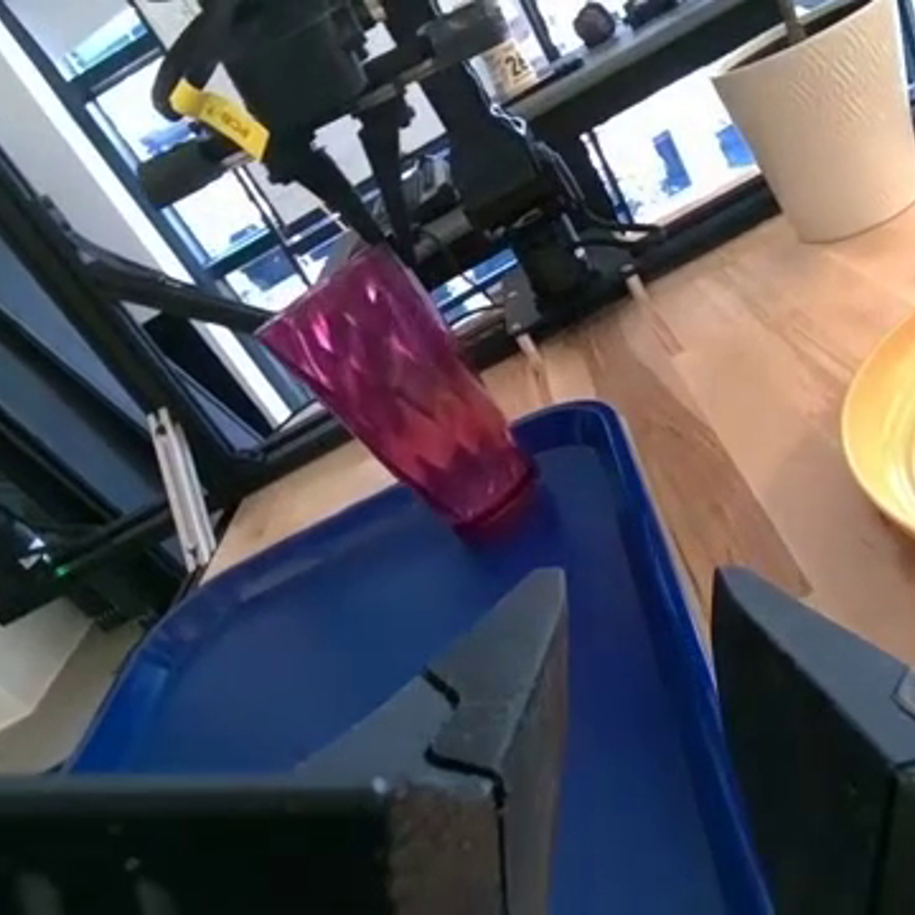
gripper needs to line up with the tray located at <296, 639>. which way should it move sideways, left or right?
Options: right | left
left
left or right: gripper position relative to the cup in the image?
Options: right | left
right
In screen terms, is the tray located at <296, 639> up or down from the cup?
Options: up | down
down
